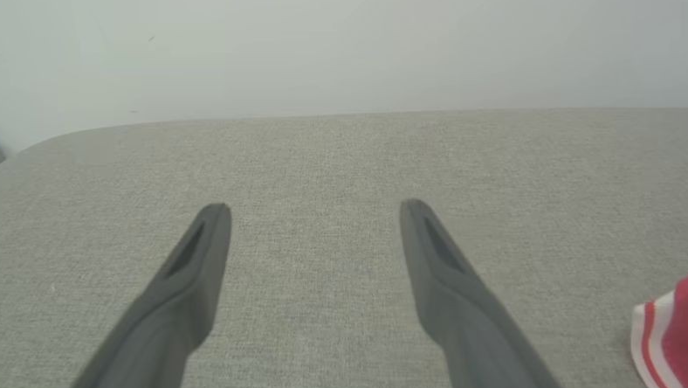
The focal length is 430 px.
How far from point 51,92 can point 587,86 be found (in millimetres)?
825

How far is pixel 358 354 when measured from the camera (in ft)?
0.679

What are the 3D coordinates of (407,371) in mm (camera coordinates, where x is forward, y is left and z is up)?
(199, -29, -82)

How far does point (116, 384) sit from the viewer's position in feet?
0.206

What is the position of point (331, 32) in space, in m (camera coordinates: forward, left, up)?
(0.581, 0.017, 0.222)

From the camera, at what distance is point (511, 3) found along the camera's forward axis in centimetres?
54.1

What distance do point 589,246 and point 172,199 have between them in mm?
287

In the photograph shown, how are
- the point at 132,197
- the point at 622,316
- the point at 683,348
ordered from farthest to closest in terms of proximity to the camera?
1. the point at 132,197
2. the point at 622,316
3. the point at 683,348

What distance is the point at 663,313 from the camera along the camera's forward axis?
18.0cm

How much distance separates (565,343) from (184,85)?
24.09 inches

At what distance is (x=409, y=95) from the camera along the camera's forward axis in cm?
62.7

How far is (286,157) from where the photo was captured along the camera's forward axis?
370 mm

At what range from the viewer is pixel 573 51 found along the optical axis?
22.50 inches

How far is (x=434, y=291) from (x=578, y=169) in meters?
0.293

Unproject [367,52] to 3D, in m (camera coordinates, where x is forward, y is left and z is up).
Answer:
(0.593, -0.033, 0.198)

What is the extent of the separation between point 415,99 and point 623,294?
0.450m

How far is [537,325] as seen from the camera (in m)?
0.214

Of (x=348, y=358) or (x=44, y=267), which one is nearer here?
(x=348, y=358)

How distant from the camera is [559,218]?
10.84 inches

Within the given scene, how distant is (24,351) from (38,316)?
2.4 cm

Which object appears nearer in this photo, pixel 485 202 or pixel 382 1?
pixel 485 202

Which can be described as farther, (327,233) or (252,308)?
(327,233)

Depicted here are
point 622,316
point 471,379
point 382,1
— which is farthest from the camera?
point 382,1
